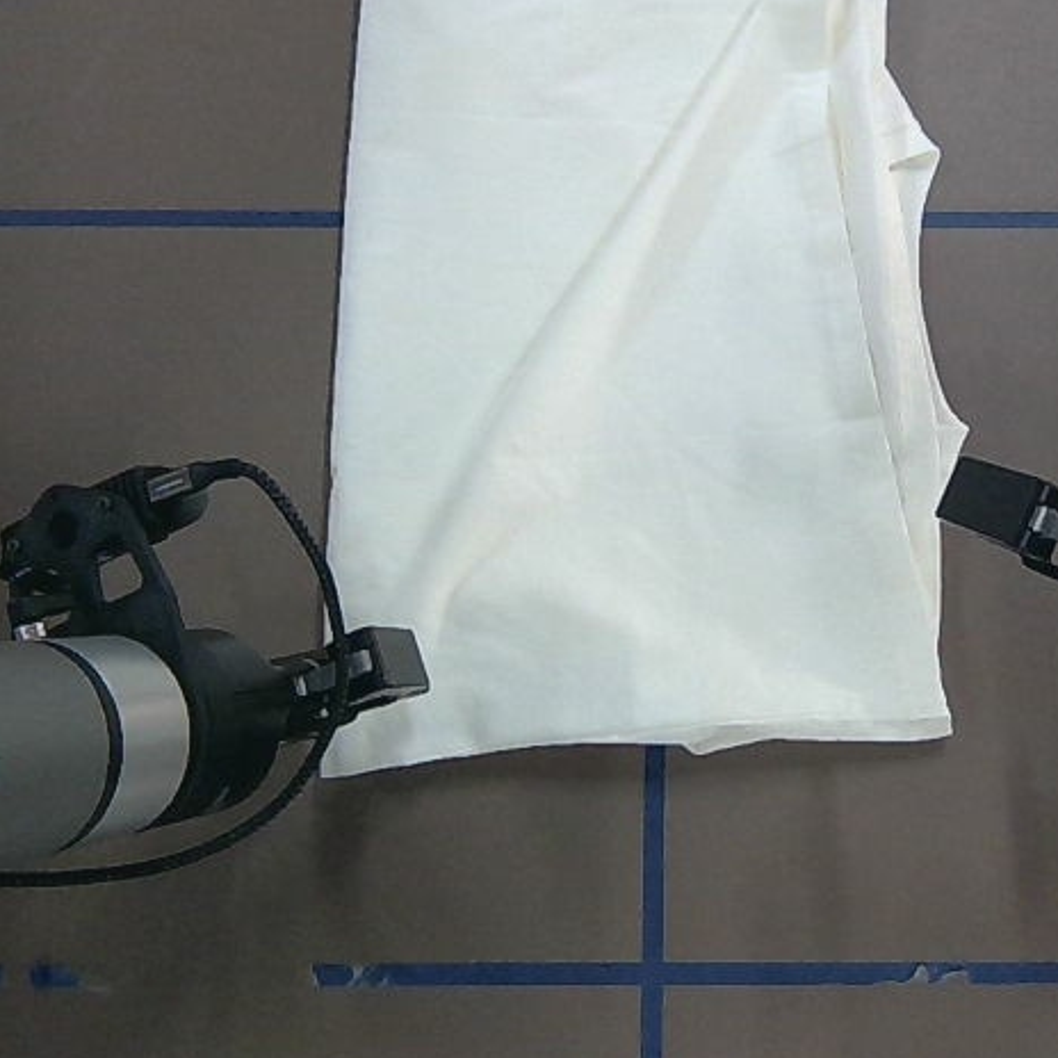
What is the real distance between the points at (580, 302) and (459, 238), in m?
0.079
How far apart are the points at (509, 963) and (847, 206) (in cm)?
43.8
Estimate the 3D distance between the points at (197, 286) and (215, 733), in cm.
35.5
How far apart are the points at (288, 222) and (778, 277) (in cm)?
27.6
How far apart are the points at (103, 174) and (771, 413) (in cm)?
40.2
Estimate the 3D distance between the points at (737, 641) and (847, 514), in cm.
9.0
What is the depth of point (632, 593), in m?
0.803
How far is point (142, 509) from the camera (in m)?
0.622
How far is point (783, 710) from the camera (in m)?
0.781
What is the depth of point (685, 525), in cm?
82.9
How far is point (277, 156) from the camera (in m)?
0.908
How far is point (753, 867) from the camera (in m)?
0.773
